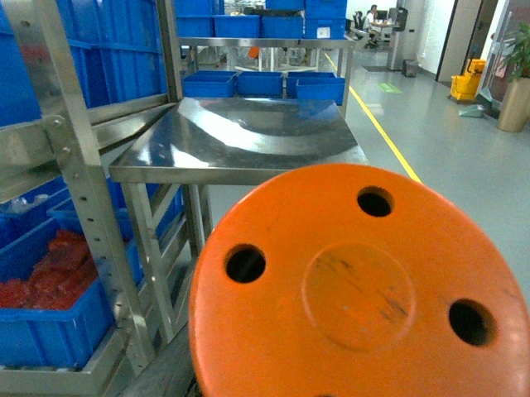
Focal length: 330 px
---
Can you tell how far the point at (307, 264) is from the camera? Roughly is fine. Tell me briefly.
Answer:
Somewhere near 7 centimeters.
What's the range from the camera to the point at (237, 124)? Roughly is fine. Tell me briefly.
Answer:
Estimated at 95 centimeters.
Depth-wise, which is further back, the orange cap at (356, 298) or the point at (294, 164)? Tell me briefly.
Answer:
The point at (294, 164) is the more distant one.
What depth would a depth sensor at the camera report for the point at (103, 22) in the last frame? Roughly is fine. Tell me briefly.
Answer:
It's 83 centimeters away.
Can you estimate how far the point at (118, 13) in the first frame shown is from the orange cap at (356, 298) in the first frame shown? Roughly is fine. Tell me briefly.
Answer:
The distance is about 106 centimeters.
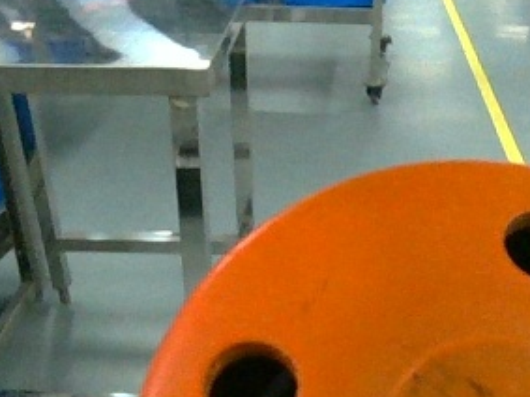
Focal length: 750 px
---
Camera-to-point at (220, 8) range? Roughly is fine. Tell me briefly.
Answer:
Depth: 130 centimeters.
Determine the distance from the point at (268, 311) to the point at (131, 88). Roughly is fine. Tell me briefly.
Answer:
Straight line: 95 centimeters.
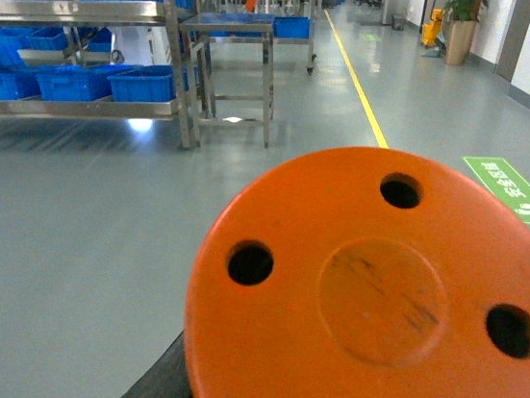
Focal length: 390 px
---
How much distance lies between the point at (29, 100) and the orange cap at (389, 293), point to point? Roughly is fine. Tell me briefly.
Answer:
Estimated: 278 centimeters.
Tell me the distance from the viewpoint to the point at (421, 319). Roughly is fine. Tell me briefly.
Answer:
Maybe 7 centimeters.
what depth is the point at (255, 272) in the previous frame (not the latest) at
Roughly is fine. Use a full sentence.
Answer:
The point at (255, 272) in the previous frame (not the latest) sits about 8 centimeters away.
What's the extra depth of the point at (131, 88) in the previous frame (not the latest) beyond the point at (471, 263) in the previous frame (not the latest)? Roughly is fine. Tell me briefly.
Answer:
92 centimeters more distance.
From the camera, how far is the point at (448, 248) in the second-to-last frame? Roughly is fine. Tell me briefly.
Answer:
I'd estimate 8 centimeters.
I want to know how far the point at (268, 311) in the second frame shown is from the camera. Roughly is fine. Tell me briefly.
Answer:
8 centimeters from the camera.
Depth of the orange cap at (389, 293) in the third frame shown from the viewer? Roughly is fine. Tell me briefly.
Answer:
It's roughly 7 centimeters from the lens.
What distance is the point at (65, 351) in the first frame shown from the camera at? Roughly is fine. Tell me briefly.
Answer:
About 73 centimeters from the camera.
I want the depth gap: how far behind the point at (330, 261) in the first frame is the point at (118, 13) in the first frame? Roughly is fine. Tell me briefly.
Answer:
Close to 81 centimeters.
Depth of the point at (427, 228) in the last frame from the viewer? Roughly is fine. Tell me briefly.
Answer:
The depth is 8 centimeters.
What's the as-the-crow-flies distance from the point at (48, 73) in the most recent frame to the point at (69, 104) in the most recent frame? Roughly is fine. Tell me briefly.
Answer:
That's roughly 22 centimeters.
